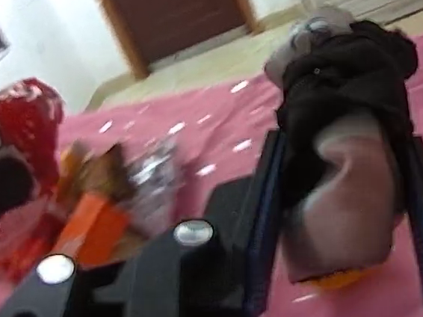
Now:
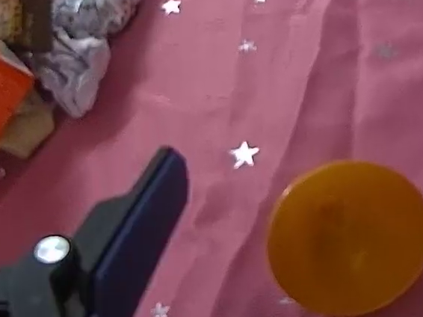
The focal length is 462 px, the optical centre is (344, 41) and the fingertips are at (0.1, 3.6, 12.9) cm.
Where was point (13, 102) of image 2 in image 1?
[117, 233]
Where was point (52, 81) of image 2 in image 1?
[140, 218]
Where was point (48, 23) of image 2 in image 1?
[130, 185]
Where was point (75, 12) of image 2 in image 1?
[145, 179]
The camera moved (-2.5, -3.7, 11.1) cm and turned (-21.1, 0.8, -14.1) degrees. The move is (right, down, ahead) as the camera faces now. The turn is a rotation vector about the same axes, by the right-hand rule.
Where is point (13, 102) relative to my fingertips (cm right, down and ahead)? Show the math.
Match in image 1: (117, 233)
Lens distortion: too large to triangulate
Depth ≈ 14.2 cm
Right of the camera ≈ -12.6 cm
Down from the camera ≈ 2.3 cm
From the fingertips = (right, down, depth) - fingertips = (-12.6, 2.3, 14.2) - (0.1, 3.6, 12.9) = (-12.7, -1.3, 1.3) cm
Between the fingers? no
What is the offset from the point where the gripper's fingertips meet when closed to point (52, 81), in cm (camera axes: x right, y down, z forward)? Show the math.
Match in image 1: (140, 218)
Lens distortion: too large to triangulate
Depth ≈ 15.9 cm
Right of the camera ≈ -11.8 cm
Down from the camera ≈ 1.6 cm
From the fingertips = (right, down, depth) - fingertips = (-11.8, 1.6, 15.9) - (0.1, 3.6, 12.9) = (-11.9, -2.0, 3.0) cm
Between the fingers? no
